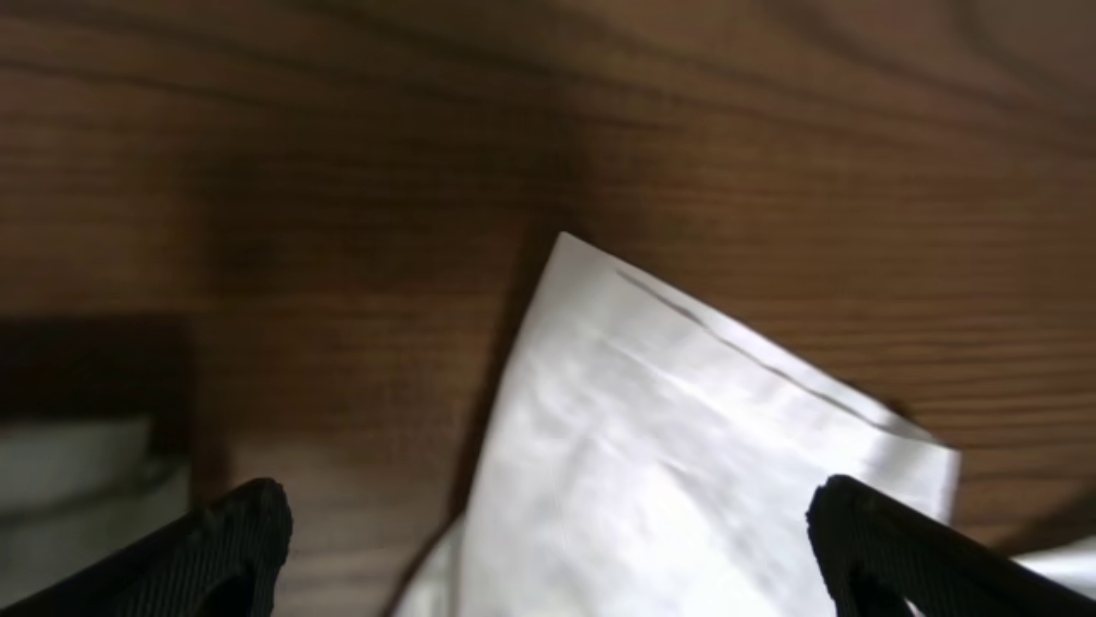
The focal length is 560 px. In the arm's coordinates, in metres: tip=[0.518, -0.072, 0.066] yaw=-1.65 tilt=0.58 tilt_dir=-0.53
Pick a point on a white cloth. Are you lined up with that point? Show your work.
White cloth: at (672, 434)
Where the gripper would land: (482, 439)
Error right in the picture ≈ 0.061 m
Error up in the picture ≈ -0.001 m
Picture right, in the arm's axes = (cos(yaw), sin(yaw)) = (cos(-1.65), sin(-1.65)) = (-0.079, -0.997)
Picture up, in the arm's axes = (-sin(yaw), cos(yaw)) = (0.997, -0.079)
Move = error right * picture right + error up * picture up = 0.061 * (-0.079, -0.997) + (-0.001) * (0.997, -0.079) = (-0.006, -0.061) m
New position = tip + move = (0.518, -0.072) + (-0.006, -0.061) = (0.512, -0.133) m
Distance to move = sqrt((-0.006)^2 + (-0.061)^2) = 0.061 m
Lined up (within 0.02 m)? 0.061 >= 0.02, so no
